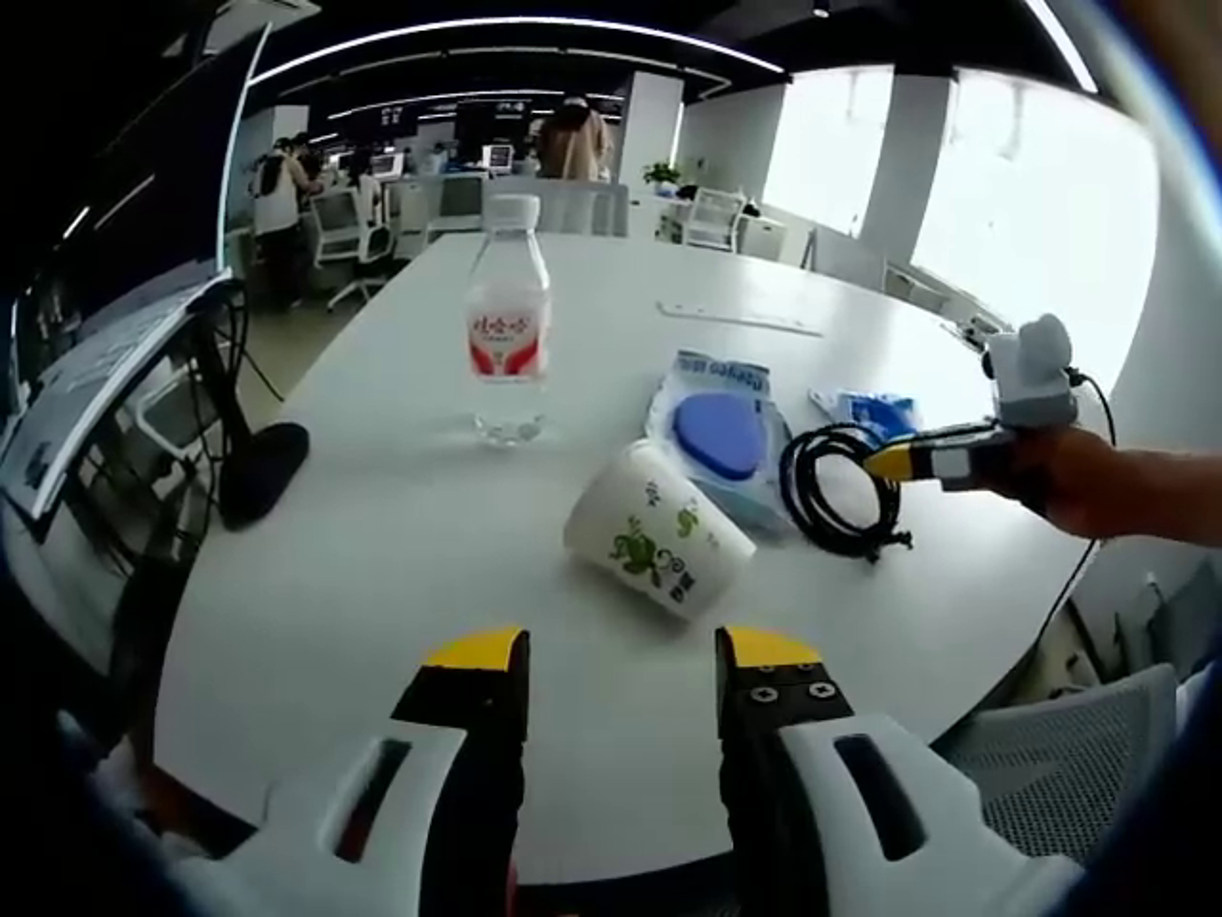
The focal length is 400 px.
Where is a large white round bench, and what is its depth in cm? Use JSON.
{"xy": [382, 574], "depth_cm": 19.3}
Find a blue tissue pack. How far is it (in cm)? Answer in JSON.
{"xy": [875, 411], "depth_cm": 38.6}
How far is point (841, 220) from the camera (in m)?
2.729
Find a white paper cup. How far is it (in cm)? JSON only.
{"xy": [655, 553], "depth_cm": 18.1}
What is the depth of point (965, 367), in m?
0.737
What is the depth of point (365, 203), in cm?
184.5
